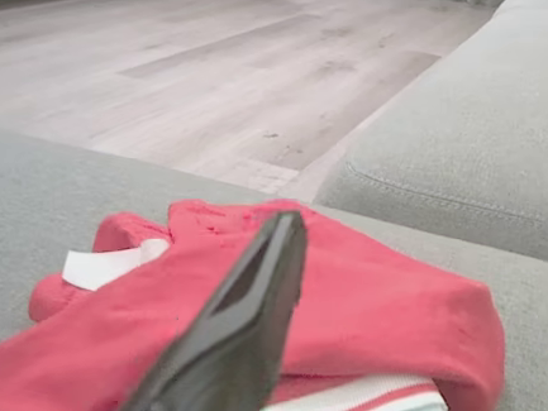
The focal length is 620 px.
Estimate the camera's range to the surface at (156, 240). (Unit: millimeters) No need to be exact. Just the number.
312

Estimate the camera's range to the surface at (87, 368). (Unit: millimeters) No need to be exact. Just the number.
226

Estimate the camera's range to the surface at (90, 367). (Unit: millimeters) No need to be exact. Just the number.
226

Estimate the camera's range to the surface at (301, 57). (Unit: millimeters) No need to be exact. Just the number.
2144

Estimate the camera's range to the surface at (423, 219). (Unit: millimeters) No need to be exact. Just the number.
542

